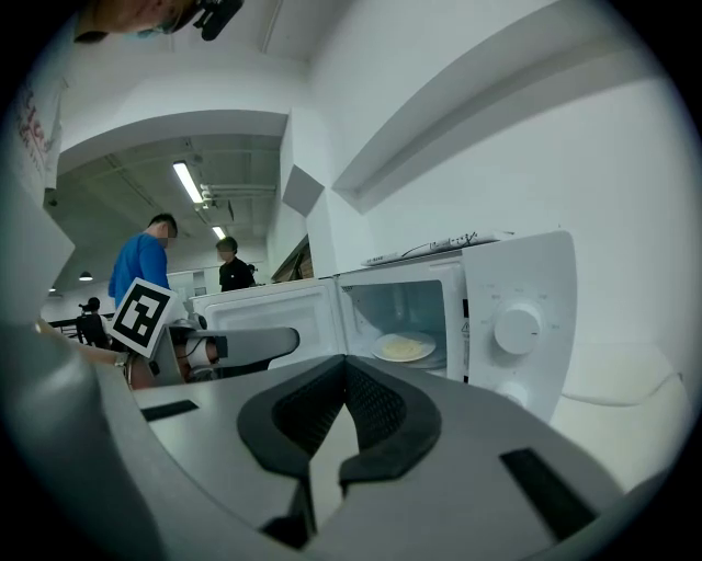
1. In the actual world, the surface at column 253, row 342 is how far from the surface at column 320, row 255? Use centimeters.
86.7 centimetres.
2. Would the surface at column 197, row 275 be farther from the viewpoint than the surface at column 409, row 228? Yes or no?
Yes.
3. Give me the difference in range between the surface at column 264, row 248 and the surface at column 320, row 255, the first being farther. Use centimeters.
360.4 centimetres.
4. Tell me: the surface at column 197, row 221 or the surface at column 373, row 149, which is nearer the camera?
The surface at column 373, row 149.
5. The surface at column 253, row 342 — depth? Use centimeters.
14.1 centimetres.
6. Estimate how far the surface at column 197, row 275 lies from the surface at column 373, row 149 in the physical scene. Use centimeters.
561.5 centimetres.
